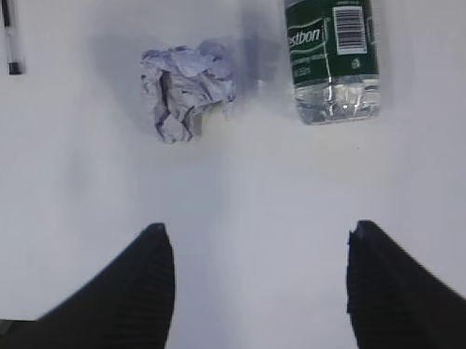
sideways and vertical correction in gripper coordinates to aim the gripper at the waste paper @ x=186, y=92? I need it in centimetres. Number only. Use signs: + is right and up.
(-4.4, -2.4)
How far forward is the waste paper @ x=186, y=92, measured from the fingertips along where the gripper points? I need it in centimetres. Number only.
19.1
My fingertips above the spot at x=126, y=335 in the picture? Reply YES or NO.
YES
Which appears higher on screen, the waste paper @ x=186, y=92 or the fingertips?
the waste paper @ x=186, y=92
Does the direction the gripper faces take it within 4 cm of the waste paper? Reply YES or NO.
NO
